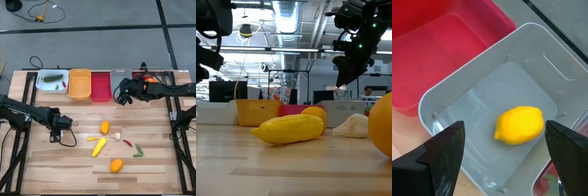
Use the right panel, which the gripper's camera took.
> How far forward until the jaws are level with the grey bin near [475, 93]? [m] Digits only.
0.147
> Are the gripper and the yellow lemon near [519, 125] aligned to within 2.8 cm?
no
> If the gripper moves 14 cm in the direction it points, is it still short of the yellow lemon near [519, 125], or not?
no
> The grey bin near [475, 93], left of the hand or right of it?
left
